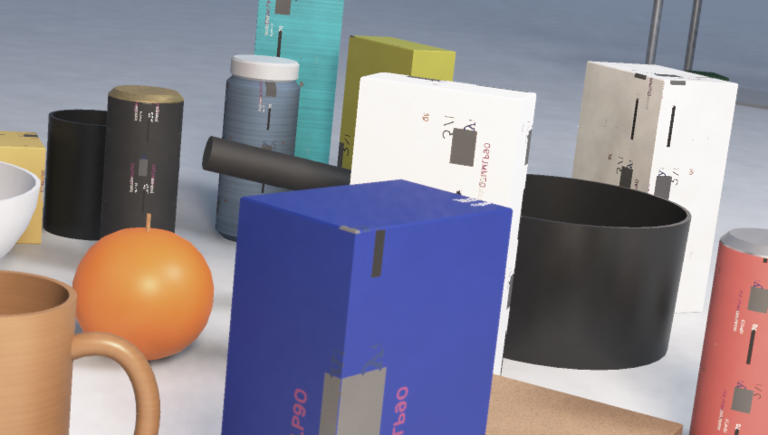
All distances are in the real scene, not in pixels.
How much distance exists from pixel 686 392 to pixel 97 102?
1.100 m

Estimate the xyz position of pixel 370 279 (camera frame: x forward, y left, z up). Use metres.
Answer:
(0.500, 0.005, -0.023)

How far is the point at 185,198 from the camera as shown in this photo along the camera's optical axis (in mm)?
1264

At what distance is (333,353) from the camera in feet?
1.645

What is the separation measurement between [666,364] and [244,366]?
17.79 inches

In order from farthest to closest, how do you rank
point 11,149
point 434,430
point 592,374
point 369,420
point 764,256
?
point 11,149 → point 592,374 → point 764,256 → point 434,430 → point 369,420

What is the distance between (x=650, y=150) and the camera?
1.002m

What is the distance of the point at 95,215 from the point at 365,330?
614mm

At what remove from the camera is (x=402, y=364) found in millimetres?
526

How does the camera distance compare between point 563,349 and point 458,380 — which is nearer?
point 458,380

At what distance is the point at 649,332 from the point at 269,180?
10.53 inches

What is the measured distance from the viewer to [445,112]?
75.8 cm

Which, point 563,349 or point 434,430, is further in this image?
point 563,349

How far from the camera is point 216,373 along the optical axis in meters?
0.807

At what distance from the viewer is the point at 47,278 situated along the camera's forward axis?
0.578m

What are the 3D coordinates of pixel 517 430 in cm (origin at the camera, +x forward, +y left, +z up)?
(67.4, -6.5, -10.5)

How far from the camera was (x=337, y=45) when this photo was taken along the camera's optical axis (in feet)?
3.802

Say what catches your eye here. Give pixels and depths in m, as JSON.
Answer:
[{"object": "pot", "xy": [559, 267], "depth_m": 0.869}]
